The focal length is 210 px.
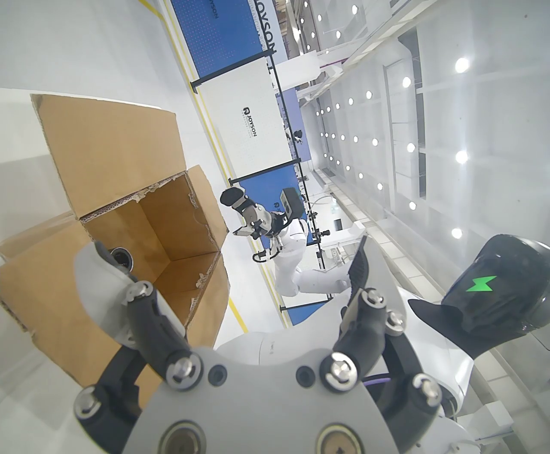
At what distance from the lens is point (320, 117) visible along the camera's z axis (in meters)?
7.48

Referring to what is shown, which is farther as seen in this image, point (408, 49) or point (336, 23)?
point (336, 23)

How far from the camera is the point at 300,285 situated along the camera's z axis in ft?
2.47

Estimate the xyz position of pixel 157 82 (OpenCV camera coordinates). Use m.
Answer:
(-1.000, -1.400, 1.871)

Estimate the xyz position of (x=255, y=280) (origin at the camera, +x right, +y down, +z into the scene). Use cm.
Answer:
(-11.1, 80.0, 334.6)

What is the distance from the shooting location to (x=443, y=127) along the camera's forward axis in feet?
13.49

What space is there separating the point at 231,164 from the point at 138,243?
112.96 inches

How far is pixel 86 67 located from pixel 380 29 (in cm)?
579.4

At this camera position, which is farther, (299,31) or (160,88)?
(299,31)

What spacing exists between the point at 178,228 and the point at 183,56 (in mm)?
3063

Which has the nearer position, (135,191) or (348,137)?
(135,191)

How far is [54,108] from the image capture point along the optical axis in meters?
0.17

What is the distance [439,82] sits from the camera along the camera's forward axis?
3886mm

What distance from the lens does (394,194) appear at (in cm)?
602.9

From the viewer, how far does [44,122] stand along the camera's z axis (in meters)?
0.16

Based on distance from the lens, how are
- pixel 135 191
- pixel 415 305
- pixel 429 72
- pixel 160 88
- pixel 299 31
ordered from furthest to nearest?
1. pixel 299 31
2. pixel 429 72
3. pixel 160 88
4. pixel 415 305
5. pixel 135 191

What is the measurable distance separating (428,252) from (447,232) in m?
0.79

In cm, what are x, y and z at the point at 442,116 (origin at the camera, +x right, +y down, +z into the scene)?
(379.1, -240.7, 405.7)

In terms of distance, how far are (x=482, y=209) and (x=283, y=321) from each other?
453.1 centimetres

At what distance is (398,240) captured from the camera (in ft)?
20.42

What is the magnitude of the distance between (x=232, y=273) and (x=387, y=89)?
20.575 feet

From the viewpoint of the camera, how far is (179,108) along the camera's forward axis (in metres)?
2.22

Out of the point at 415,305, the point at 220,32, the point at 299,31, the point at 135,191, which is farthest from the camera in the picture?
the point at 299,31
